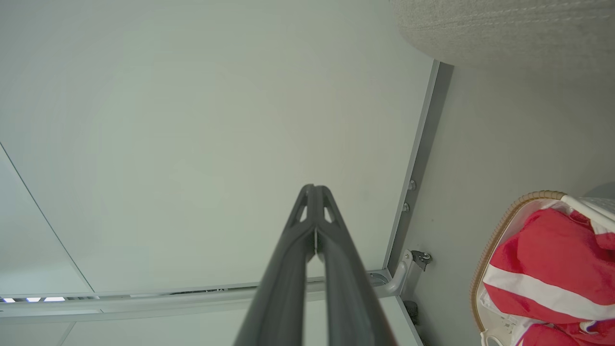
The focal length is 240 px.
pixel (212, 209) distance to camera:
0.808 m
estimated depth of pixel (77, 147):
0.638 m
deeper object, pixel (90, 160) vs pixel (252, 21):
pixel (90, 160)
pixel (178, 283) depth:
1.003 m
